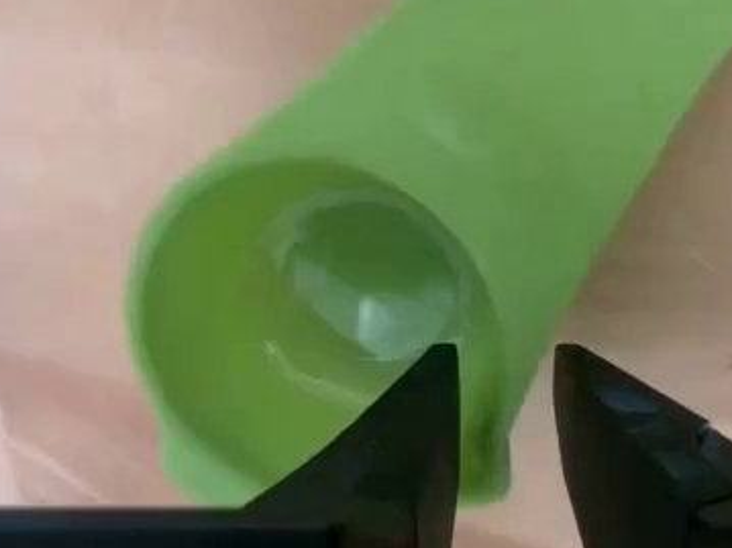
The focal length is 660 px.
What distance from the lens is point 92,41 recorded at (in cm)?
13.8

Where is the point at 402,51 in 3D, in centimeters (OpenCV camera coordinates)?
(0.6, -3.7, 10.8)

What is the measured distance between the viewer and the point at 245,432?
127mm

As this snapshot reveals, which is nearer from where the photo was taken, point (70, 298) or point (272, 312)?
point (272, 312)

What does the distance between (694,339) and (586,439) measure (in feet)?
0.124

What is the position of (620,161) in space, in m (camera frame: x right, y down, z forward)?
(0.041, -0.018, 0.101)

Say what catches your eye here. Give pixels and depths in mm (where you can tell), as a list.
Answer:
- handle (488,402)
- green cup (315,292): 131 mm

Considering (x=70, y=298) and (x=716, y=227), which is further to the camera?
(x=70, y=298)

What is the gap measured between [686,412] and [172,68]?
0.111m

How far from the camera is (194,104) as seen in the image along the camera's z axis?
0.439ft

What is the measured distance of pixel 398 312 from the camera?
0.417 ft

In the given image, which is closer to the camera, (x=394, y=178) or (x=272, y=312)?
(x=394, y=178)

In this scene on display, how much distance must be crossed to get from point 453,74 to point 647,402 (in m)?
0.059

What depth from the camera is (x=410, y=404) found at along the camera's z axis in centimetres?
8.0

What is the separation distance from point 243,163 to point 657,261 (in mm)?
72

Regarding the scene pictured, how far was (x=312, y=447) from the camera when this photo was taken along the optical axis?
129 millimetres

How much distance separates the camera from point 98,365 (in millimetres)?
176

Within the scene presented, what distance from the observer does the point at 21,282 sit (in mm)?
176
